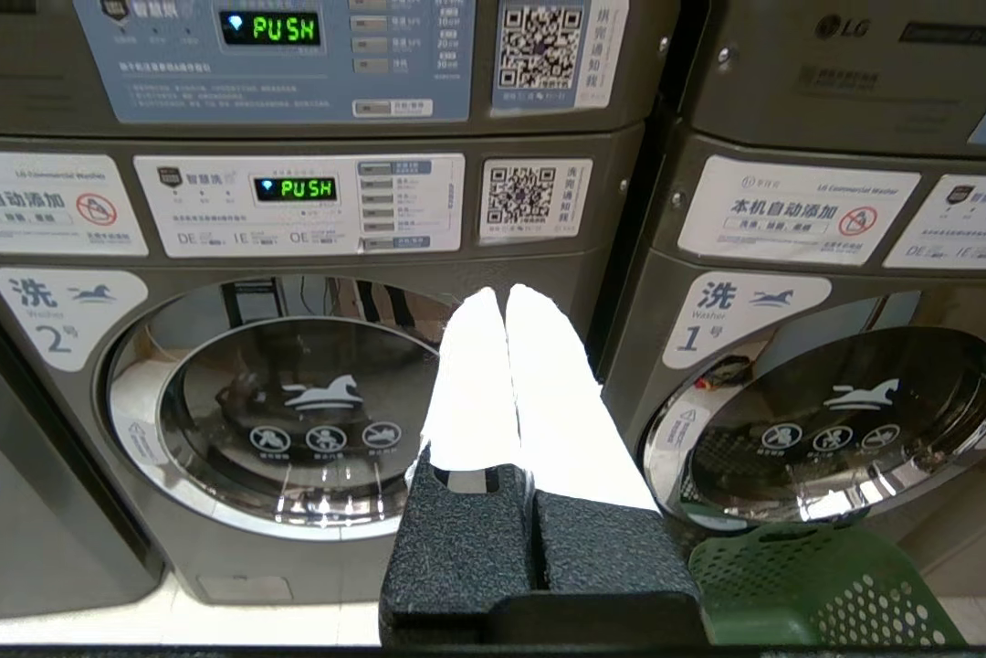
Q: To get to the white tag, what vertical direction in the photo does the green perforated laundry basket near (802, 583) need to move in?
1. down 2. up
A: 2
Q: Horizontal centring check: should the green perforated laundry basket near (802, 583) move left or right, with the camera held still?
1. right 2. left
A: 2
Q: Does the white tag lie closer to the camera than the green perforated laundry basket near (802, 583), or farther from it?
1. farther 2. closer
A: 2
